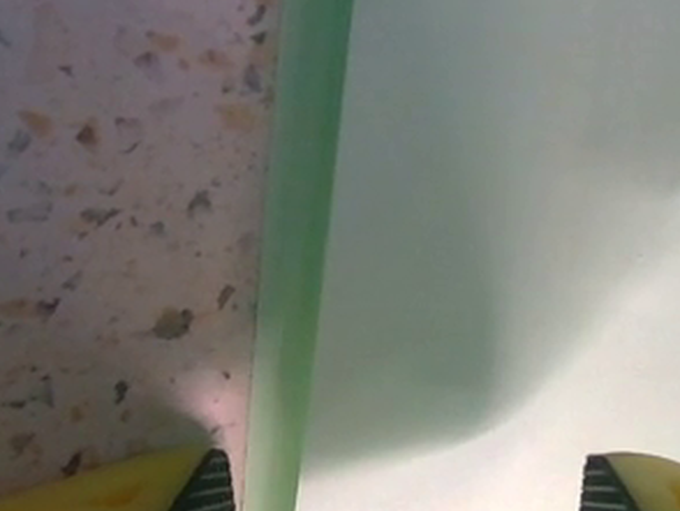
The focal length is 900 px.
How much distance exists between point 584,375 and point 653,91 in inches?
1.62

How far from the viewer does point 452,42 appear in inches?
3.41

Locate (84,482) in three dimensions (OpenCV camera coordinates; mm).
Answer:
(-22, 20, 83)

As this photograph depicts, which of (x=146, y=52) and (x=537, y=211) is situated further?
(x=537, y=211)

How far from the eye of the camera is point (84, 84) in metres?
0.07

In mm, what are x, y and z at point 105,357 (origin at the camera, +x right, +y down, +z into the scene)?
(-21, 9, 83)

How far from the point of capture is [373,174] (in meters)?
0.09

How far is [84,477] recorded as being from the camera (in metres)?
0.08

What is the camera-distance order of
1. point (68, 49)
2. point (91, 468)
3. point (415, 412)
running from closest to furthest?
point (68, 49) < point (91, 468) < point (415, 412)

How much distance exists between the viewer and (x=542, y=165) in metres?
0.10

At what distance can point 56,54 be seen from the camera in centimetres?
6.8

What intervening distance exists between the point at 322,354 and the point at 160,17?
0.136 feet

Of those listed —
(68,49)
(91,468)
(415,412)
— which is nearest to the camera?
(68,49)

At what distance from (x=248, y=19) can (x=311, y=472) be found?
0.05 meters

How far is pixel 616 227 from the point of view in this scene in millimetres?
114

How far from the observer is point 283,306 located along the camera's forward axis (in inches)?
3.59

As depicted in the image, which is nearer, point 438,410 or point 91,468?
point 91,468

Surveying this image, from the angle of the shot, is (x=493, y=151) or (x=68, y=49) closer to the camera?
(x=68, y=49)

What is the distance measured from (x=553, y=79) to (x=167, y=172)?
0.04 meters

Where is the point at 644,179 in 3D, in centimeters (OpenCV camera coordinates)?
(3.9, -1.0, 11.2)

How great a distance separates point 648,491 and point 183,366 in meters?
0.04

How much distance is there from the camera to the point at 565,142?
10.2 centimetres

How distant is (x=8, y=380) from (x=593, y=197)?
2.67 inches
